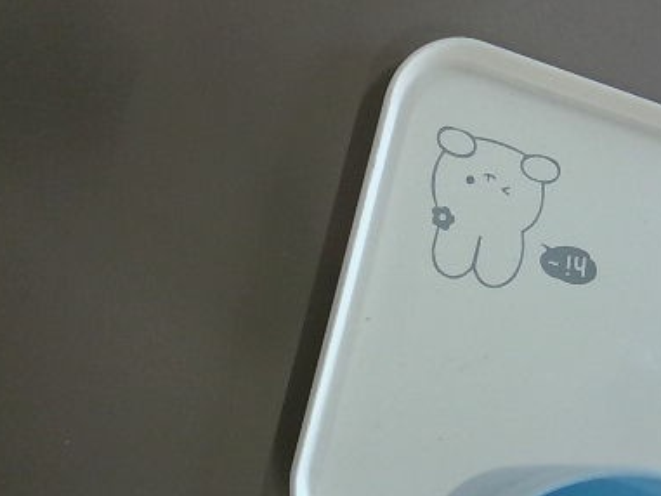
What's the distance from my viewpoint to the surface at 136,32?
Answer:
About 12.4 inches.
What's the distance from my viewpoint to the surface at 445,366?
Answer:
About 13.4 inches.
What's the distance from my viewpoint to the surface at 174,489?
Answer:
About 12.4 inches.
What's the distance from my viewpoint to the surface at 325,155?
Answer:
About 13.1 inches.
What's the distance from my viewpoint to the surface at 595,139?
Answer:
About 14.2 inches.
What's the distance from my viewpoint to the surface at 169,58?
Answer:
About 12.5 inches.
